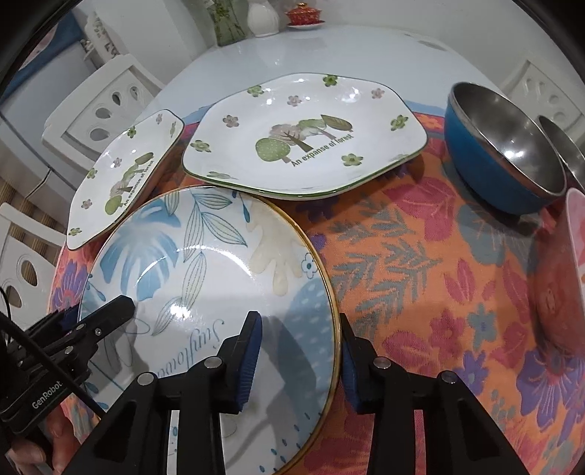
The depth of the point at (x=343, y=352) is 0.085 m.
The camera depth at the point at (x=154, y=436) is 0.038 m.
The point at (x=133, y=300) lies at a distance from the point at (x=343, y=352) of about 0.149 m.
Of the point at (x=281, y=426) and the point at (x=159, y=115), the one farther from the camera is the point at (x=159, y=115).
Of the point at (x=276, y=150) and the point at (x=133, y=300), the more remote from the camera is the point at (x=276, y=150).
The range from the camera to the point at (x=382, y=282) is 0.125 m.
A straight line from the point at (x=281, y=426) to the point at (x=276, y=150) would be 0.191 m long.
